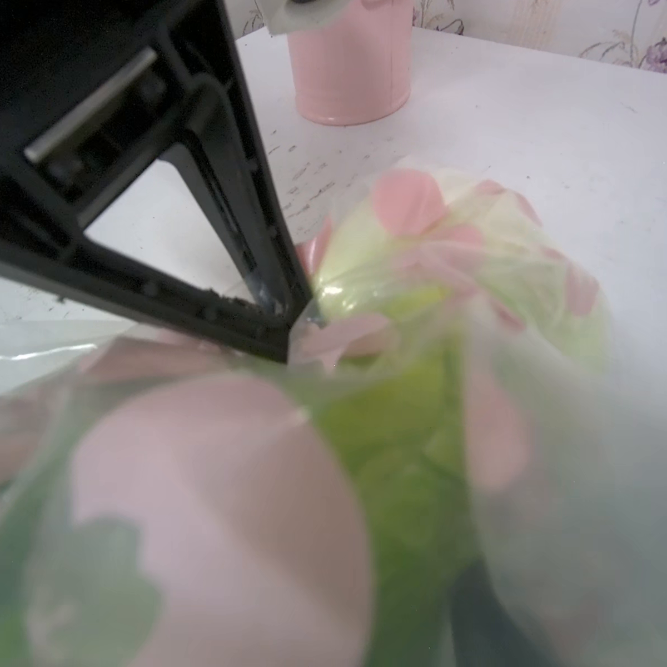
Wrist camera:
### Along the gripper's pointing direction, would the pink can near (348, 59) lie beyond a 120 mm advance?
yes

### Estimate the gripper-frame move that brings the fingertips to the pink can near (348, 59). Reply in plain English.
In the gripper's frame, the offset from the fingertips to the pink can near (348, 59) is 1.9 cm right, 12.9 cm up and 24.3 cm forward.

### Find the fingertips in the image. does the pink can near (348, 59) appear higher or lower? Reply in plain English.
The pink can near (348, 59) is higher in the image.

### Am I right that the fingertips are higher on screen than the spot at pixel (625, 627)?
Yes.

